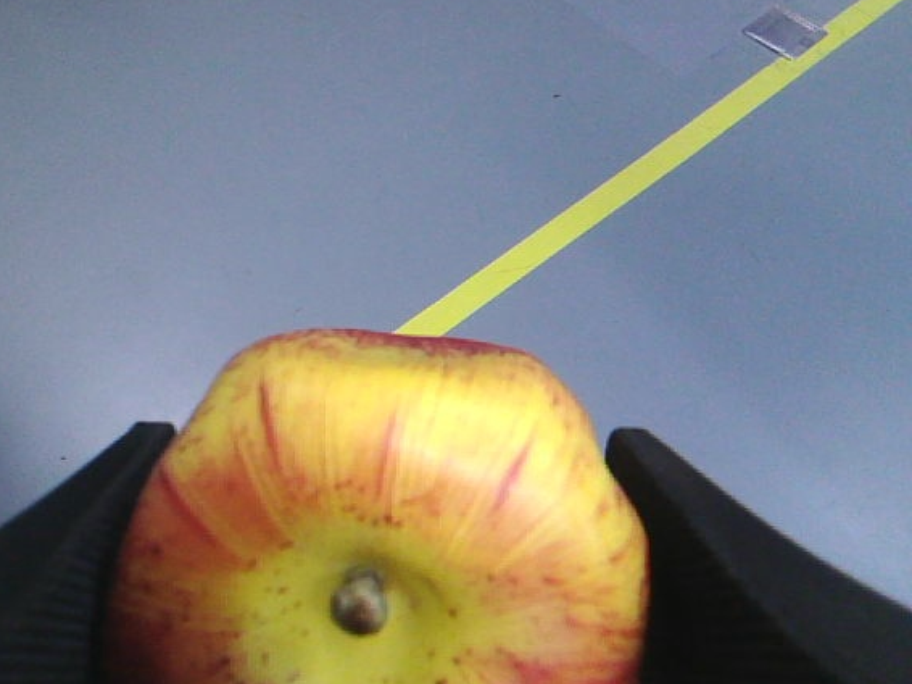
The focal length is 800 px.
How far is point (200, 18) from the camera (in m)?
1.761
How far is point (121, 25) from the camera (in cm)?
176.3
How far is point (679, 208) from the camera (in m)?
1.400
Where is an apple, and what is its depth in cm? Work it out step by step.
Pixel: (381, 512)
Edges: (134, 513), (634, 513)
Size in the image = 634 - 134 = 500 px
Real size ≈ 6.1 cm
Depth = focal length * real size / size in the image = 800 * 6.1 / 500 = 9.8 cm
